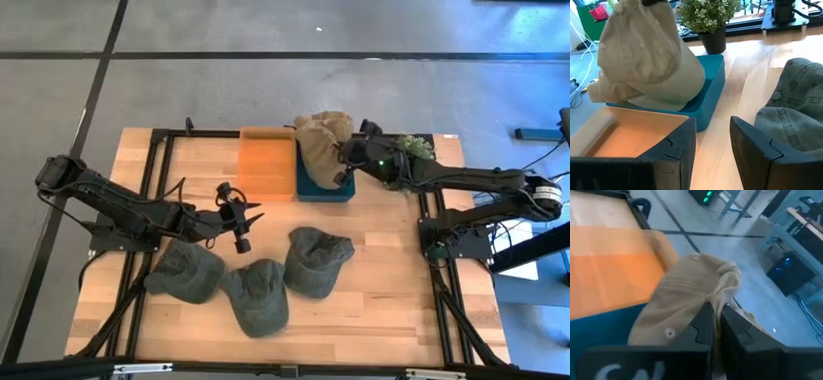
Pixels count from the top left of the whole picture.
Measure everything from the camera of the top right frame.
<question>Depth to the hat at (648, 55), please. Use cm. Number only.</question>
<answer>28</answer>
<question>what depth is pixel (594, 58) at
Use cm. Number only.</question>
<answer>377</answer>
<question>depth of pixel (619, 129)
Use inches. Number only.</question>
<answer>16</answer>
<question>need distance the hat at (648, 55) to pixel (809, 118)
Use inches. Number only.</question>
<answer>10</answer>
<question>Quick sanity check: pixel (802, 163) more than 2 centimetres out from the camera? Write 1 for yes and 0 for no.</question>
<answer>1</answer>
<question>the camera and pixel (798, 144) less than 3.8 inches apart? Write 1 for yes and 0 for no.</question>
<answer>0</answer>
